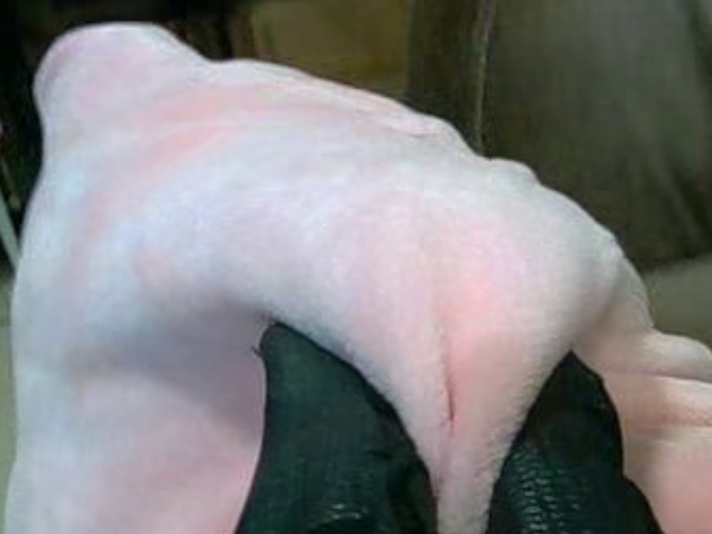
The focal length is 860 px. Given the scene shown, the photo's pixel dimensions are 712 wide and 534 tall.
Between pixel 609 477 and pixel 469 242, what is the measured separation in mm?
24

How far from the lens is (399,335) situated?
71 mm

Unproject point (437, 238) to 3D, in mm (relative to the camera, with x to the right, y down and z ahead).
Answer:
(7, -2, 77)

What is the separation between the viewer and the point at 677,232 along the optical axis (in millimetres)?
608

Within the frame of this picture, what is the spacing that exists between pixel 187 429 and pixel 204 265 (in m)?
0.030

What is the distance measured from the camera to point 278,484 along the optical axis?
6.4cm

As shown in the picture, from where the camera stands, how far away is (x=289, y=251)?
0.085m

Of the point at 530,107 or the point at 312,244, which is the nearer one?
the point at 312,244

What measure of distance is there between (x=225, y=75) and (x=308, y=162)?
69 mm

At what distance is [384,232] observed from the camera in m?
0.079

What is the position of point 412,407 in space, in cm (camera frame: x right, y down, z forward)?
(0.4, 1.1, 6.7)

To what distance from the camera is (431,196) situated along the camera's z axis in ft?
0.274

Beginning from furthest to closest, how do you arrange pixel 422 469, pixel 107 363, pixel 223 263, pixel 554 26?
pixel 554 26 > pixel 107 363 > pixel 223 263 > pixel 422 469

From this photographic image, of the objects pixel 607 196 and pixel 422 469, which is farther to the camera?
pixel 607 196

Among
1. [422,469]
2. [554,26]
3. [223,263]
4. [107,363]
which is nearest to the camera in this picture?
[422,469]

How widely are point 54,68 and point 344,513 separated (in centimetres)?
15.5

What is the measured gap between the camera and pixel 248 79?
16.0 centimetres

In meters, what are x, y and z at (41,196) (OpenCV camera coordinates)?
(-0.058, -0.013, 0.157)

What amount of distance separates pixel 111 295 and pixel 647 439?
0.249ft

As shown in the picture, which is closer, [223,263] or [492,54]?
[223,263]

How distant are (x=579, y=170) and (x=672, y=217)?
8.5 cm

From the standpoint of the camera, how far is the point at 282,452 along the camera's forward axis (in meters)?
0.066

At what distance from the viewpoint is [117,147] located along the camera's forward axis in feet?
0.478
